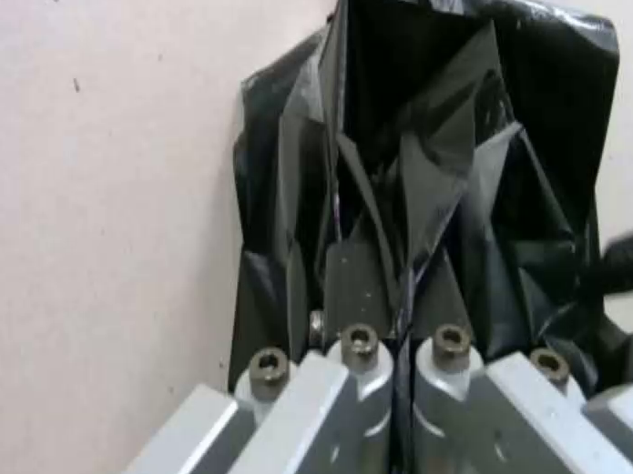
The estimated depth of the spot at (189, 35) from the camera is 12 in.
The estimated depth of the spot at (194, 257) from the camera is 13 in.
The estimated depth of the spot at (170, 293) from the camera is 13 in.
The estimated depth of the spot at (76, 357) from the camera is 12 in.
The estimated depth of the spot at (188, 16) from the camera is 12 in.
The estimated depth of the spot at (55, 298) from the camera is 12 in.
